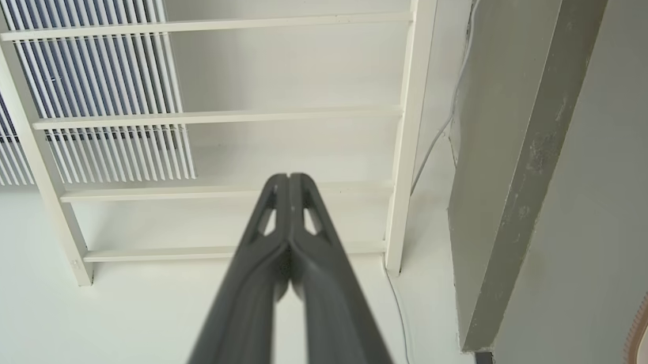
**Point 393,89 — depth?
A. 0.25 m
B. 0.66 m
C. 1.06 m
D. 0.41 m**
C. 1.06 m

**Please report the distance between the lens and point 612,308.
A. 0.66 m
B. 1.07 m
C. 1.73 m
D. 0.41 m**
A. 0.66 m

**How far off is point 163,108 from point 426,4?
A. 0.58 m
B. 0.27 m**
A. 0.58 m

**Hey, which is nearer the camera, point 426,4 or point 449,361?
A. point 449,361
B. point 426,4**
B. point 426,4

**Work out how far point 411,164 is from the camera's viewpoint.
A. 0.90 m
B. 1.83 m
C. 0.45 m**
A. 0.90 m

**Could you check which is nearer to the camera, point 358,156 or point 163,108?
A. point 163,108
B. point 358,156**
A. point 163,108

